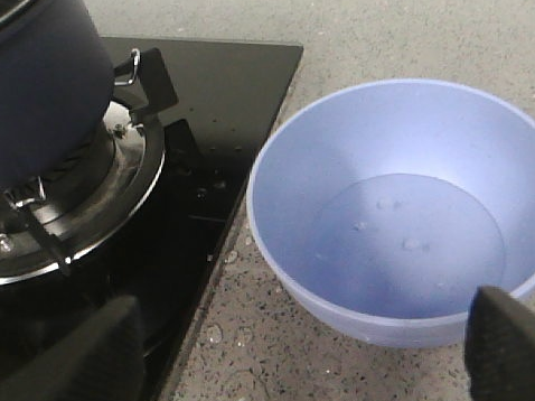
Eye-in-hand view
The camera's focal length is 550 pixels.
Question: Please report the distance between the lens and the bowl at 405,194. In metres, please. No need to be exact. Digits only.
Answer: 0.33

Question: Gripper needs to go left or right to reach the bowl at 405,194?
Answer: right

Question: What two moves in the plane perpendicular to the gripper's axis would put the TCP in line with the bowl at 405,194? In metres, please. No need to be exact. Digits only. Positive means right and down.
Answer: [0.06, 0.05]

